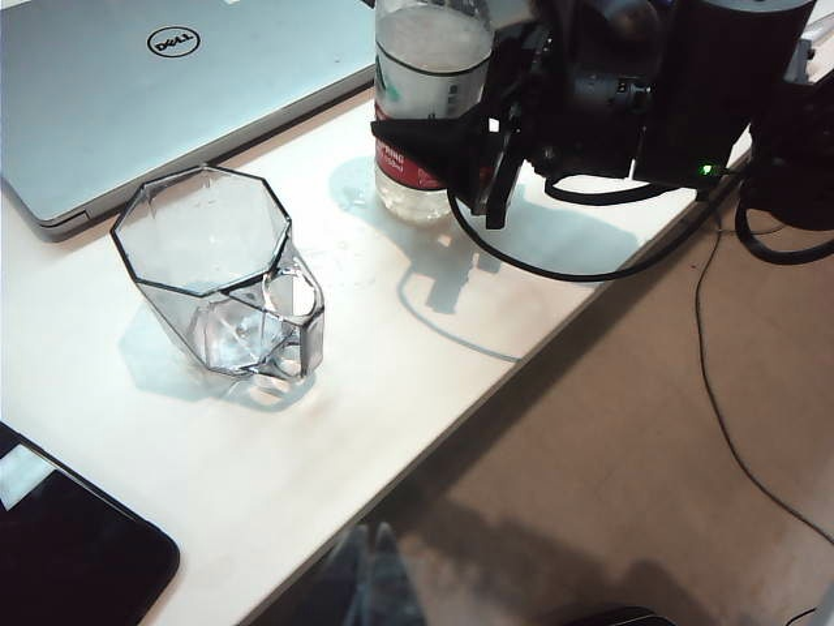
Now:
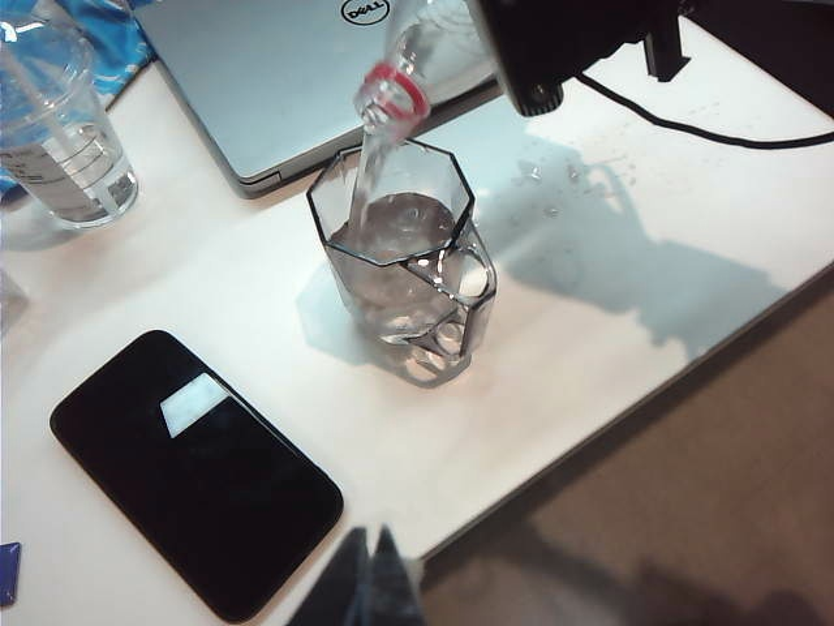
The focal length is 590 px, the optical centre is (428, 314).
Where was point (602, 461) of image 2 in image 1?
[472, 466]
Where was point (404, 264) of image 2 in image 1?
[226, 291]
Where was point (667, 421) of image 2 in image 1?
[527, 420]
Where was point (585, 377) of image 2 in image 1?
[423, 386]
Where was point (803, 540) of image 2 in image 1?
[653, 511]
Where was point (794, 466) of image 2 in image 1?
[638, 444]
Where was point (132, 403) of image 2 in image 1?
out of view
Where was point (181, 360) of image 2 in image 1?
out of view
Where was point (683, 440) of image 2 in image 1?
[542, 435]
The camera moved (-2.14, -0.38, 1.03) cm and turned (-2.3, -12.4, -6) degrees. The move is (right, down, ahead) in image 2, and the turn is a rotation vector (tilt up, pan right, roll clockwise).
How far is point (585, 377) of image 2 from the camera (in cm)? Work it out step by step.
Same point in image 1: (423, 386)
Lens distortion: small
Without the rotation = (423, 386) rotated by (2.3, 12.4, 6) degrees = (546, 369)
Disparity in x = 546 − 585 = -39 px
Pixels from centre = 546 − 428 = 118 px
Depth = (focal length × move right − pixels from centre × move ahead) / disparity = (590 × (-2.14) − 118 × 1.03) / (-39) = (-1262.6 − 121.54) / (-39) = -1384.14 / (-39) = 35.5 cm
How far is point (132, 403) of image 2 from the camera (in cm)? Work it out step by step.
Same point in image 1: out of view, so can't triangulate
Depth ≈ 33.6 cm
